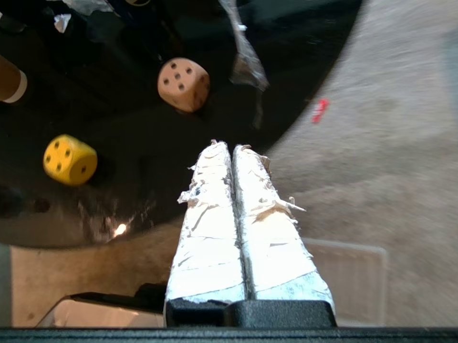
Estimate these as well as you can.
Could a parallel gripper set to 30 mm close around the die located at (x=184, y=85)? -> no
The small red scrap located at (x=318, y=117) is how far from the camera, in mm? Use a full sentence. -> The depth of the small red scrap located at (x=318, y=117) is 805 mm.
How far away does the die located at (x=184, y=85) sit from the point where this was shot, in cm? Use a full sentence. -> From where the picture was taken, the die located at (x=184, y=85) is about 38.5 cm away.
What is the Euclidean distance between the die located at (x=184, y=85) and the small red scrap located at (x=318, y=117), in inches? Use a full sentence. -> Between the die located at (x=184, y=85) and the small red scrap located at (x=318, y=117), the distance is 21.0 in.
